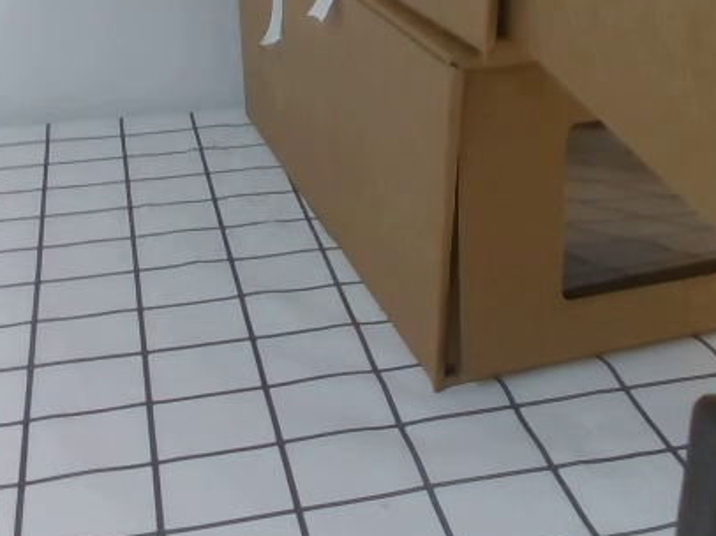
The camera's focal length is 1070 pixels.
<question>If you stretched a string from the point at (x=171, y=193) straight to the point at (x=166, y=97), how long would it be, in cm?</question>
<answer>12.7</answer>
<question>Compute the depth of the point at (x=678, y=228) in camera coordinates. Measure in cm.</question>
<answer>46.6</answer>
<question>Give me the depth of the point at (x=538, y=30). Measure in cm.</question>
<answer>33.8</answer>
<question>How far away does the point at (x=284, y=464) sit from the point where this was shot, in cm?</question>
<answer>38.8</answer>
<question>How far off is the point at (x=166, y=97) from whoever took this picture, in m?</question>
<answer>0.706</answer>
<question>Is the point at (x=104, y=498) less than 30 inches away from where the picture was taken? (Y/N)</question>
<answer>Y</answer>
